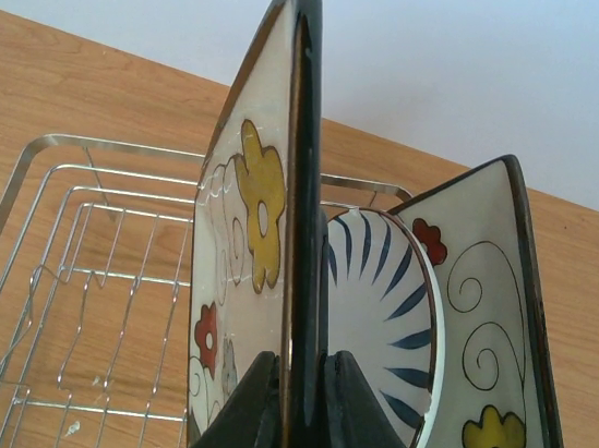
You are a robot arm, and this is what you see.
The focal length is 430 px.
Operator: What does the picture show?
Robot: It shows decorated plates in a metal wire dish rack on a wooden surface, with dark gripper fingers at the bottom edge.
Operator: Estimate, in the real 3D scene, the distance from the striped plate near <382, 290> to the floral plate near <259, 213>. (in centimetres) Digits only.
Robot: 17.5
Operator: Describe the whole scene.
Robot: A silver wire rack sits on a light brown wooden surface, with its left side empty. Two pale plates with painted flowers and dark edges stand on either side of a round white plate with blue stripes. Dark gripper fingers reach in from the bottom, and a plain pale surface fills the top right.
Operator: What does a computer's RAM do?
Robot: It temporarily holds the data and programs the computer is using.
